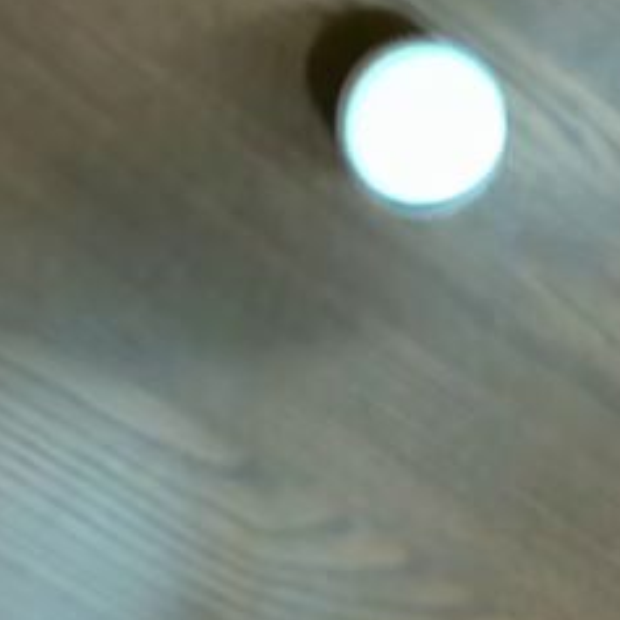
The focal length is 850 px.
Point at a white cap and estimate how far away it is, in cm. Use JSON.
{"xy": [422, 103], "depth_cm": 15.2}
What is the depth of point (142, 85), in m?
0.261
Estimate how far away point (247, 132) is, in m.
0.264
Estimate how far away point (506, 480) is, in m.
0.293
